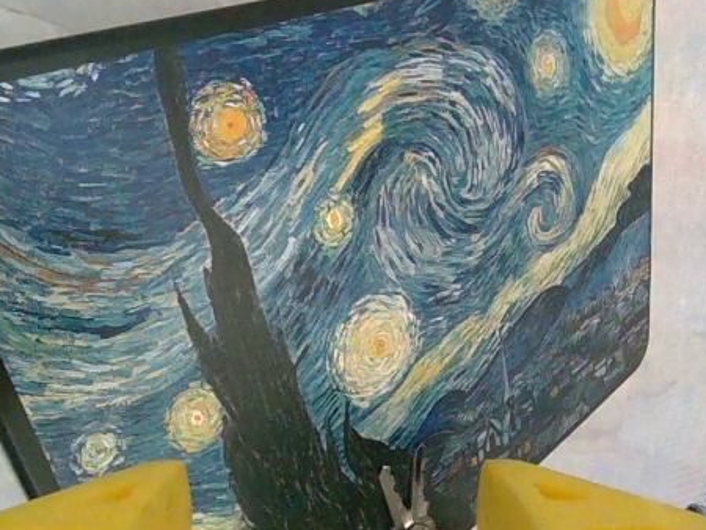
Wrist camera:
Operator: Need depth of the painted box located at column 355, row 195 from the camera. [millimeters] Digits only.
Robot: 153
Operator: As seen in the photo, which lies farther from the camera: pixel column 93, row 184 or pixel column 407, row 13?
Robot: pixel column 407, row 13
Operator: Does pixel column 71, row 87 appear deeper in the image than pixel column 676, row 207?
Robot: no
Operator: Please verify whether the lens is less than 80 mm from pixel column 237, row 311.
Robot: no
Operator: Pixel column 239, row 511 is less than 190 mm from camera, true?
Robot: yes
